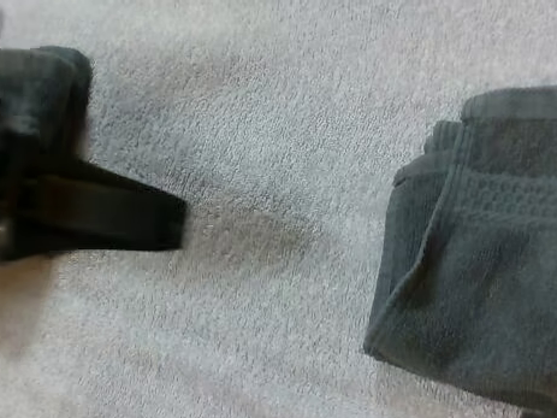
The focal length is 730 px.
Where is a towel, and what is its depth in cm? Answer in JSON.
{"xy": [535, 277], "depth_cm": 36.0}
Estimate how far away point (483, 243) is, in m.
0.37
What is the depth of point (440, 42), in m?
0.44
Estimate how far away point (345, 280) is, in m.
0.43
